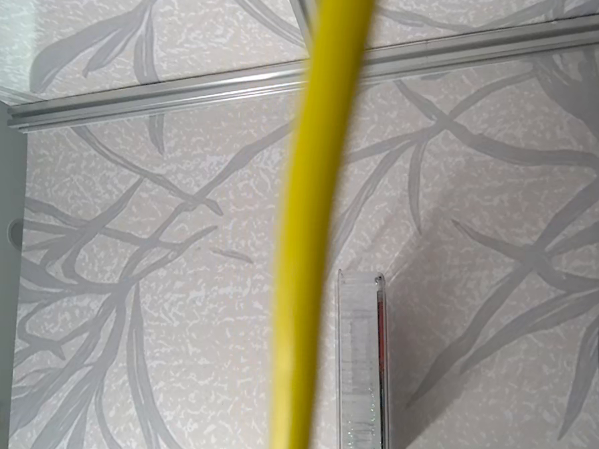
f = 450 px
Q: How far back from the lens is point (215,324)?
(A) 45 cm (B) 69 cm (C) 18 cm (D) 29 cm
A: (B) 69 cm
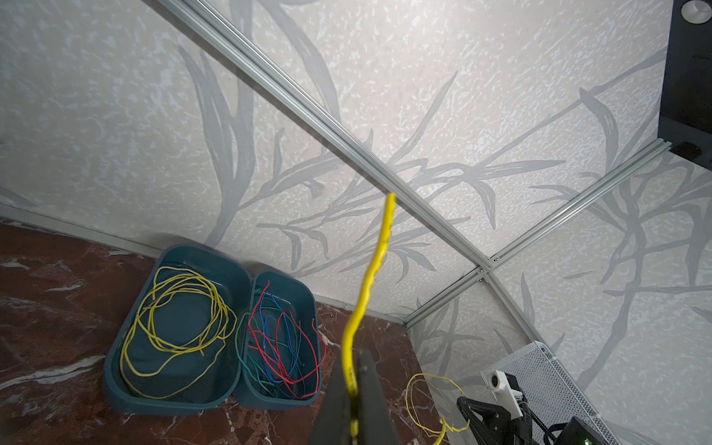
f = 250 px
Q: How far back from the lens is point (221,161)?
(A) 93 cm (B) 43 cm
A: (B) 43 cm
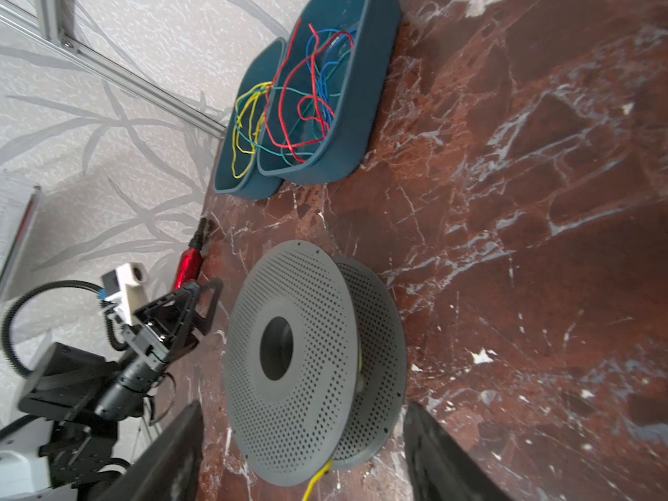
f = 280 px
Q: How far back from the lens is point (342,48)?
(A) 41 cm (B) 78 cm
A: (A) 41 cm
